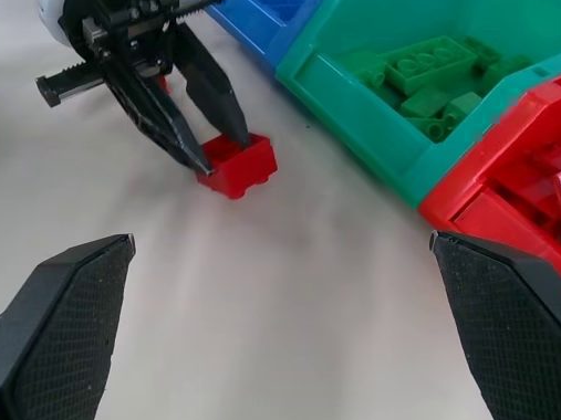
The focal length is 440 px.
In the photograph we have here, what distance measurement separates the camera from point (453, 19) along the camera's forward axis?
31.4 centimetres

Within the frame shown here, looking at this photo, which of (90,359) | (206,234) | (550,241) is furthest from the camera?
(206,234)

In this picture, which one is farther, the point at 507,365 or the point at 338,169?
the point at 338,169

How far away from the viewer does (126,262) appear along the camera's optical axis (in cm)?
9.7

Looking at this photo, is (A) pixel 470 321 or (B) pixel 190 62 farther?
(B) pixel 190 62

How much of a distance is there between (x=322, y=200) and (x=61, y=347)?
190mm

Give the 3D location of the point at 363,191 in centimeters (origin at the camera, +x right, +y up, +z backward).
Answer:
(4.6, 1.0, -24.8)

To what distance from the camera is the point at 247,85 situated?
307 millimetres

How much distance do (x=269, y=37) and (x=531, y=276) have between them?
0.231 meters

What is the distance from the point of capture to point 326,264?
21.8cm

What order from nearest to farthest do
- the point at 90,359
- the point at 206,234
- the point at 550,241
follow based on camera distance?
the point at 90,359 → the point at 550,241 → the point at 206,234

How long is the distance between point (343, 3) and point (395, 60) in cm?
6.1

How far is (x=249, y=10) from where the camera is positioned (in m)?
0.278

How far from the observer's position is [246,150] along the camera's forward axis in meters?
0.222

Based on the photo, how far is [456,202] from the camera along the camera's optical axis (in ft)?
0.627

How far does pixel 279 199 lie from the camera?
244 mm

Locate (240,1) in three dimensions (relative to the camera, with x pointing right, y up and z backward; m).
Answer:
(-0.026, 0.136, -0.283)

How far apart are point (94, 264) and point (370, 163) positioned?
0.553 ft

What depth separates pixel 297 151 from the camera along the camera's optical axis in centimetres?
26.7

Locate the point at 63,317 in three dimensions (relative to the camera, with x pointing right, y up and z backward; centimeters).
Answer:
(-3.3, -1.7, -6.6)

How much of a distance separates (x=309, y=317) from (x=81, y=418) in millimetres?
139

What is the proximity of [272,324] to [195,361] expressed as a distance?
0.123ft
